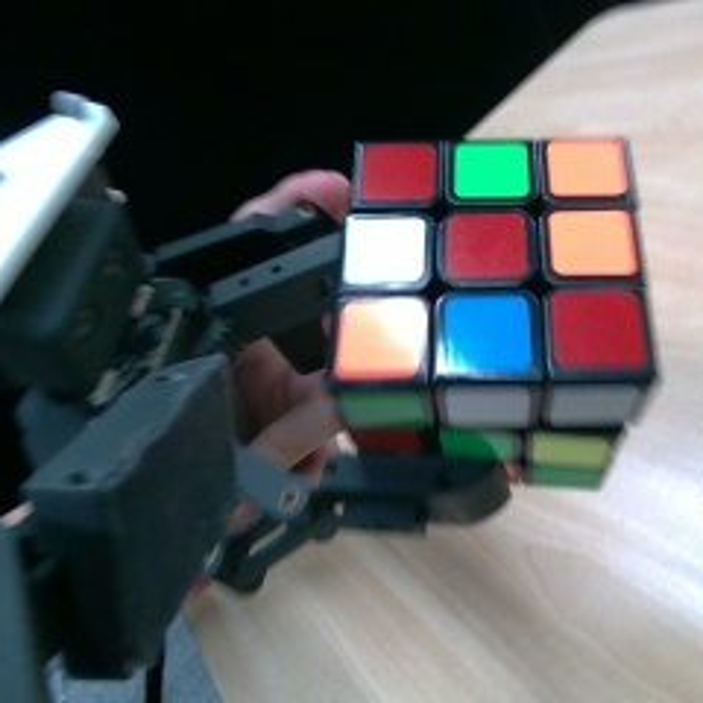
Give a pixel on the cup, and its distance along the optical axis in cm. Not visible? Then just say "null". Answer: null
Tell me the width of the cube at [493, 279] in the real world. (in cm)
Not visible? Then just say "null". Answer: 5 cm
